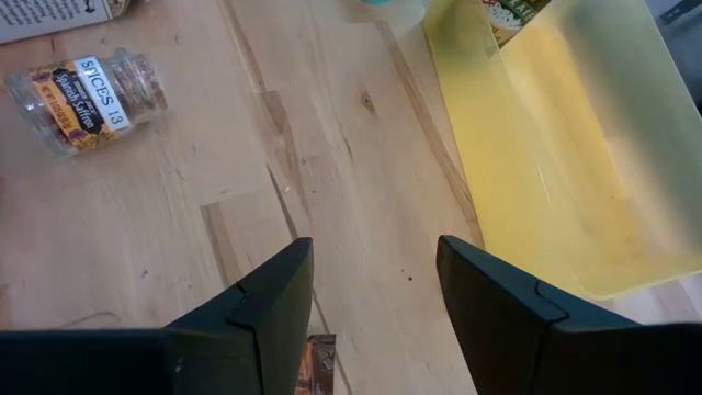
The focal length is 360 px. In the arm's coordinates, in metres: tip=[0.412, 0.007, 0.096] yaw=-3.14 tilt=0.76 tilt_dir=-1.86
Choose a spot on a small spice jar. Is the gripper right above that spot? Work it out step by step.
Small spice jar: at (86, 98)
Where the gripper would land: (318, 291)
Error right in the picture ≈ -0.119 m
Error up in the picture ≈ 0.076 m
Picture right, in the arm's axes = (cos(yaw), sin(yaw)) = (cos(-3.14), sin(-3.14)) = (-1.000, -0.002)
Picture up, in the arm's axes = (-sin(yaw), cos(yaw)) = (0.002, -1.000)
Move = error right * picture right + error up * picture up = -0.119 * (-1.000, -0.002) + 0.076 * (0.002, -1.000) = (0.119, -0.076) m
Target = tip + move = (0.412, 0.007) + (0.119, -0.076) = (0.531, -0.069) m
Length of the move = sqrt(0.119^2 + (-0.076)^2) = 0.141 m
Lined up (within 0.02 m)? 0.141 >= 0.02, so no
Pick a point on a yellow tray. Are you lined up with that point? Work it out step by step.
Yellow tray: at (576, 121)
Where the gripper would land: (318, 291)
Error right in the picture ≈ 0.238 m
Error up in the picture ≈ 0.160 m
Picture right, in the arm's axes = (cos(yaw), sin(yaw)) = (cos(-3.14), sin(-3.14)) = (-1.000, -0.002)
Picture up, in the arm's axes = (-sin(yaw), cos(yaw)) = (0.002, -1.000)
Move = error right * picture right + error up * picture up = 0.238 * (-1.000, -0.002) + 0.160 * (0.002, -1.000) = (-0.238, -0.160) m
Target = tip + move = (0.412, 0.007) + (-0.238, -0.160) = (0.174, -0.153) m
Length of the move = sqrt((-0.238)^2 + (-0.160)^2) = 0.287 m
Lined up (within 0.02 m)? 0.287 >= 0.02, so no
